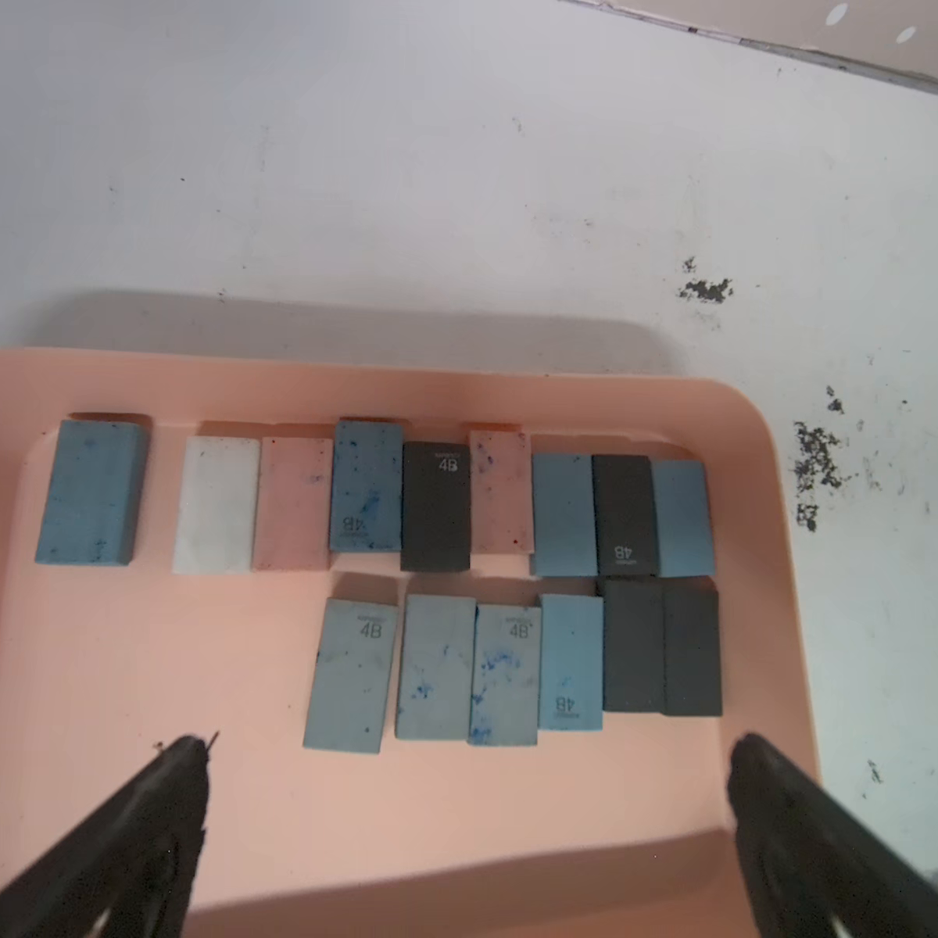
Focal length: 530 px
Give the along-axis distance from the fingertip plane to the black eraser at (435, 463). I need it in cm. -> 11.4 cm
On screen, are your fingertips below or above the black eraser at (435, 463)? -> Below
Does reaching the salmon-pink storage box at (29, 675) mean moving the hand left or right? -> Left
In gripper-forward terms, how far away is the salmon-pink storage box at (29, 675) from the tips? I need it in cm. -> 5.8 cm
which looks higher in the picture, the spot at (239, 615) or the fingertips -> The spot at (239, 615)
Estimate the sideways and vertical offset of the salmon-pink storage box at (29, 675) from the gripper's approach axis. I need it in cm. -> Left: 14.1 cm, down: 4.3 cm
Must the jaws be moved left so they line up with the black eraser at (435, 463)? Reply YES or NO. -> YES
